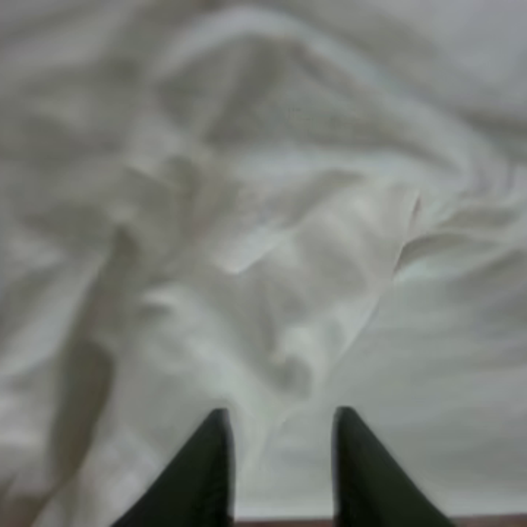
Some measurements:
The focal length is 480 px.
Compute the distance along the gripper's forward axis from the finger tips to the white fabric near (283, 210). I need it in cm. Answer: 9.3
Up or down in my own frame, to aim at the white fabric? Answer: up
